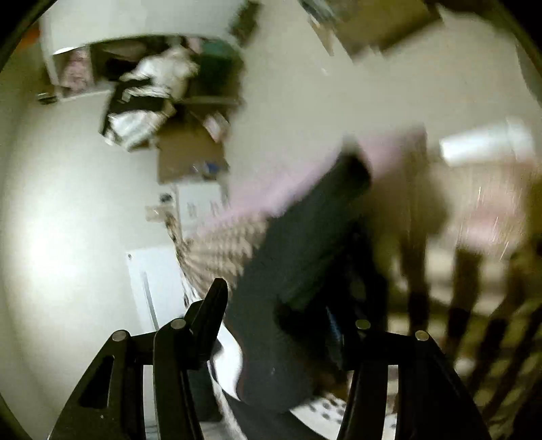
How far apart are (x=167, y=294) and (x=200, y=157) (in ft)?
4.611

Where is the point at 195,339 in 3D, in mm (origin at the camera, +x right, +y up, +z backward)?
(-30, -45, -70)

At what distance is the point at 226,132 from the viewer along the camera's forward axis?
6.483ft

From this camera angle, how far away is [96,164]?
5.256ft

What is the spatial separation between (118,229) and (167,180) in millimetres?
730

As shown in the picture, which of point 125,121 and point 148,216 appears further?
point 148,216

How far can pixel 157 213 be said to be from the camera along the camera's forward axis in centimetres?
189.8

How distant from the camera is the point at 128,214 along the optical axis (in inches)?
70.53

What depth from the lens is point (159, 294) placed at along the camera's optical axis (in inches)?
70.19

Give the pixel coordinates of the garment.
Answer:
(281, 271)

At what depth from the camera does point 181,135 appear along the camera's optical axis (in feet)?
6.038

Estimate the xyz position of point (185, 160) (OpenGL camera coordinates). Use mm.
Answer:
(-833, 637, -1846)

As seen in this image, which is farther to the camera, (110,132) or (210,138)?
(210,138)

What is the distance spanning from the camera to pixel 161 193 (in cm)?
201.8

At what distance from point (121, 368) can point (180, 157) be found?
209.0cm

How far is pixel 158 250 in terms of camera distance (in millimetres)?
1865

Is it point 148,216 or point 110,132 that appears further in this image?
point 148,216

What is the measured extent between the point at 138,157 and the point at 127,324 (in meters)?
1.808
